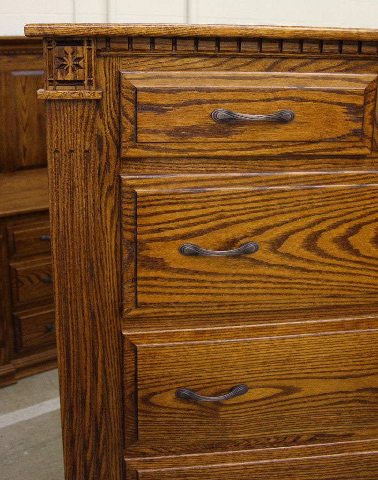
1. which is deeper the carved rosette block at [70, 63] or the drawer panel at [32, 281]
drawer panel
2. the lower cabinet drawer at [35, 329] vs the surface at [325, 318], which is further away
lower cabinet drawer at [35, 329]
3. the depth at the surface at [363, 316]? Use meters. Just the number.
1.70
4. Find the depth of the surface at [300, 310]. Use meters. Just the number.
1.67
5. how far between the drawer panel at [32, 281] and the surface at [363, 316]
Use meters. Just the number.
1.30
